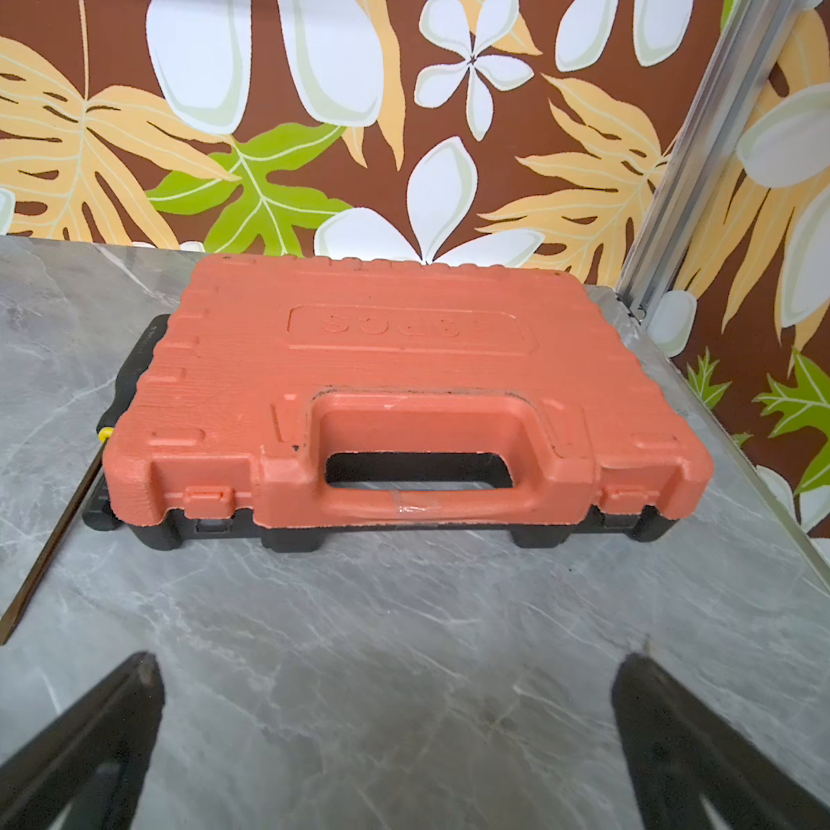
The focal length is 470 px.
Q: What would the orange tool case @ (330, 373) measure tip to tip? Answer in millimetres. A rough figure will do.
A: 257 mm
Q: At what distance from the camera does the orange tool case @ (330, 373) appear? Answer in millimetres. A rough figure will do.
A: 230 mm
